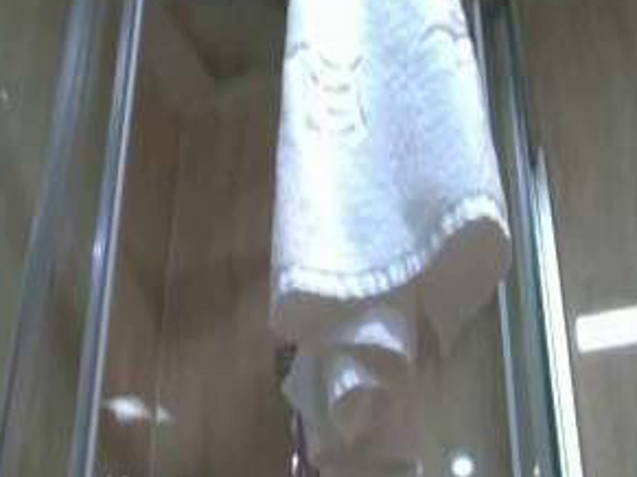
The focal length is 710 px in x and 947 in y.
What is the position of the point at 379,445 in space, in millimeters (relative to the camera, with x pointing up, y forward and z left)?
(-137, 636, -52)

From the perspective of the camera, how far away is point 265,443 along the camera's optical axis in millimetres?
1467

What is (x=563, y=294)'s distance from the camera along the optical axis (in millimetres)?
1401

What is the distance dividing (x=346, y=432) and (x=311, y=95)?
0.244 metres

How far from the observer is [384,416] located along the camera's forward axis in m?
0.620

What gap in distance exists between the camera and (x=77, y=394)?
0.661 meters

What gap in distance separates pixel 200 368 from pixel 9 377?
0.945 metres

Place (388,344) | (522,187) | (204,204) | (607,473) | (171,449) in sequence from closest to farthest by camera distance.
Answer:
(388,344) < (522,187) < (607,473) < (171,449) < (204,204)

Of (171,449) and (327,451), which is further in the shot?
(171,449)

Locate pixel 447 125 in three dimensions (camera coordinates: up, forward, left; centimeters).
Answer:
(6.6, 60.7, -9.9)

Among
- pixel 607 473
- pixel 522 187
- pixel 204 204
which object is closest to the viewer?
pixel 522 187

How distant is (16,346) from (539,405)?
63.2 centimetres

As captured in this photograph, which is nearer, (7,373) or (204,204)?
(7,373)

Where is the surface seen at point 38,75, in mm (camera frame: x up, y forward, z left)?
(165, 921, 373)

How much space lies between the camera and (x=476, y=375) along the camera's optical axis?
135.1 centimetres

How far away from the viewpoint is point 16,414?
644mm

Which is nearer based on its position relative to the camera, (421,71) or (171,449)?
(421,71)

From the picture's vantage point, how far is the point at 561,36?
5.363 feet

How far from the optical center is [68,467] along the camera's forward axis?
631 mm

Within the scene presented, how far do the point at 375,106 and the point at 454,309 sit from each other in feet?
0.545

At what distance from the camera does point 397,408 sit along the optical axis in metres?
0.621

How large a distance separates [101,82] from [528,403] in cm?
59.3

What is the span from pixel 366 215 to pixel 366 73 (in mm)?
128
